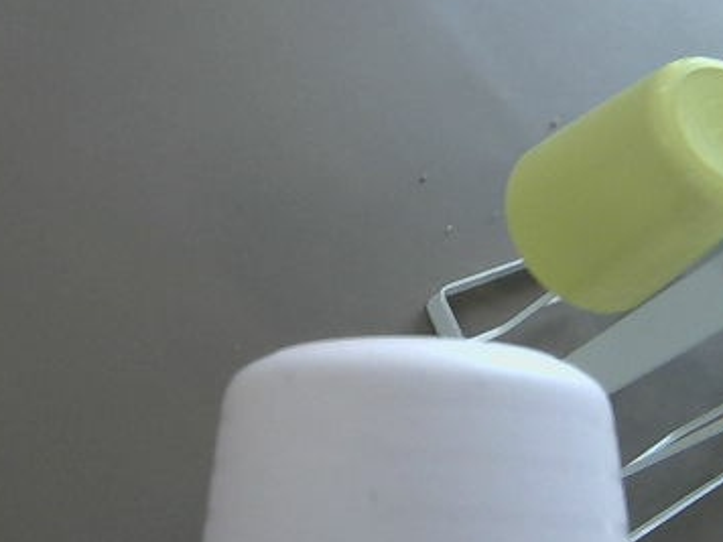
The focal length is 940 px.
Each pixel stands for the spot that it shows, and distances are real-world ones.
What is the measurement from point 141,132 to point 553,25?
0.265m

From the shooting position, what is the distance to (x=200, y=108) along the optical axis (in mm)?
436

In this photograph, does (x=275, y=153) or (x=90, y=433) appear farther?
(x=275, y=153)

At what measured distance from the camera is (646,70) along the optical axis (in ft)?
1.865

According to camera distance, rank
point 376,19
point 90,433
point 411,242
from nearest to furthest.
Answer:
point 90,433 < point 411,242 < point 376,19

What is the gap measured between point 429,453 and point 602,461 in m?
0.026

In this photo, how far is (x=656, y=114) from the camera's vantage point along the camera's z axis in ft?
1.010

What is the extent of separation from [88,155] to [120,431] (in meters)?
0.122

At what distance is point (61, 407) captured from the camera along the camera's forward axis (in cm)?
35.7

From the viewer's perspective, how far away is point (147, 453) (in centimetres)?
36.2

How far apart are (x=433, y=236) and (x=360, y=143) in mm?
59

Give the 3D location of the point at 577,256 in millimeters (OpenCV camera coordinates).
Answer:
(77, -5, 342)

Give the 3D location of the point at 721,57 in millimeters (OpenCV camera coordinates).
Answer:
(229, -136, 602)

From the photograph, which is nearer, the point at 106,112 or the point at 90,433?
the point at 90,433

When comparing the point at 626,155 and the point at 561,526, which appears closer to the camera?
the point at 561,526

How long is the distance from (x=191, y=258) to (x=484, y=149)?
0.174 m

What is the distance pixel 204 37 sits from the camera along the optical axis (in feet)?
1.491

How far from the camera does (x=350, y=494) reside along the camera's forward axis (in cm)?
11.9

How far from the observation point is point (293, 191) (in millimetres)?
437

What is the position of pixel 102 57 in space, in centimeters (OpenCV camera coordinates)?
(-12.0, -9.8, 42.8)

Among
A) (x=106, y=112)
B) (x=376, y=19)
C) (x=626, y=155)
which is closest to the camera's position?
(x=626, y=155)

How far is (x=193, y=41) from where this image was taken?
451mm

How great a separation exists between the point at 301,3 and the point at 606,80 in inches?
7.38
